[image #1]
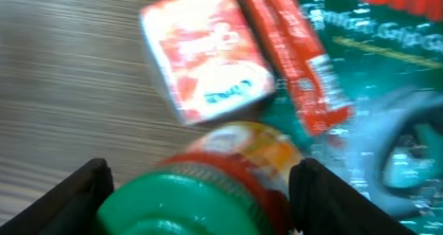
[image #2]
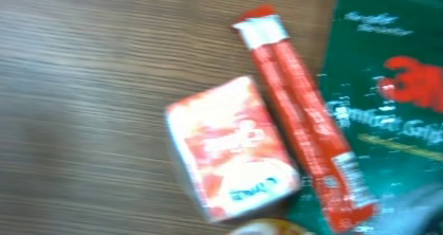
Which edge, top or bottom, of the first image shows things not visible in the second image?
bottom
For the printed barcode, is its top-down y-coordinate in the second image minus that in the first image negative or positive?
positive
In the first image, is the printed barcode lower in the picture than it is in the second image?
no
